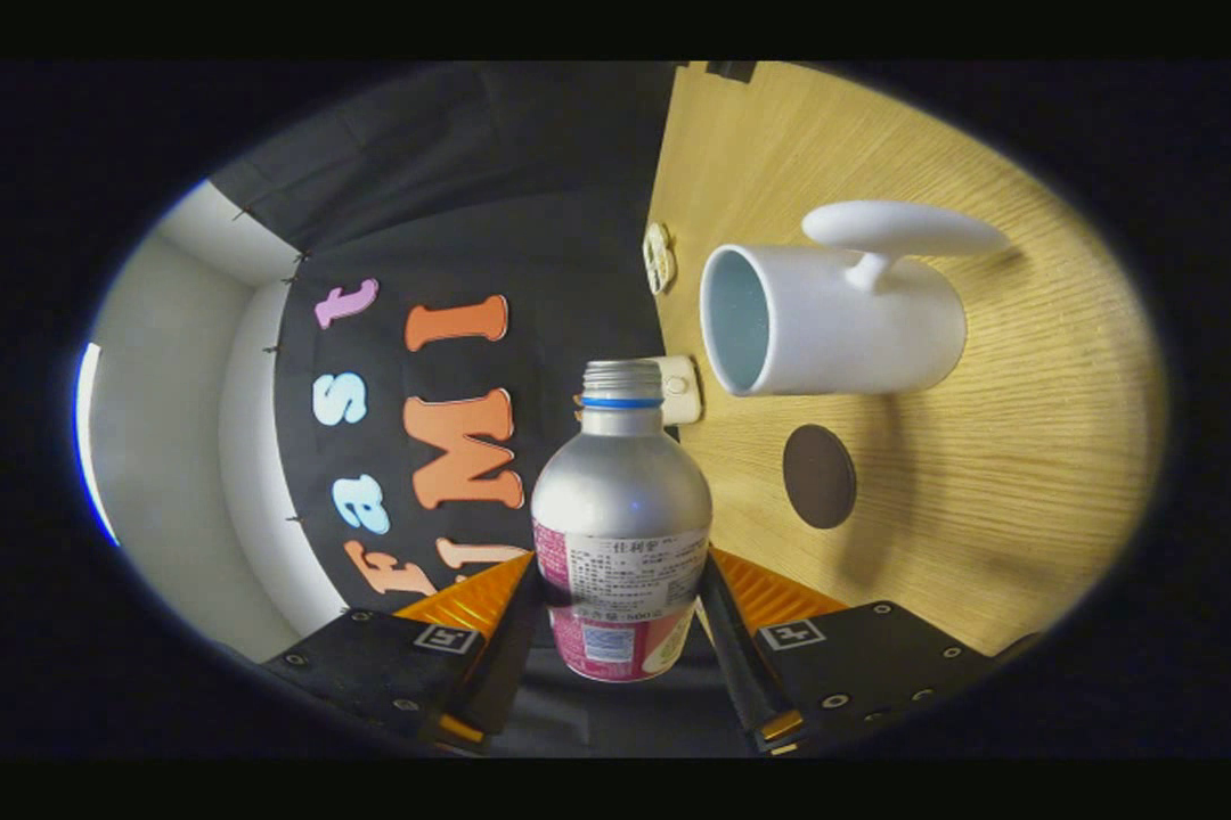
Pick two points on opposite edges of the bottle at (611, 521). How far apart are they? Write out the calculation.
Real size ≈ 5.7 cm
Edges: (532, 521), (710, 521)
Size in the image = 710 − 532 = 178 px
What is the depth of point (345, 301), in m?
0.770
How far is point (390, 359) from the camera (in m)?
0.803
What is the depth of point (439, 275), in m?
0.761
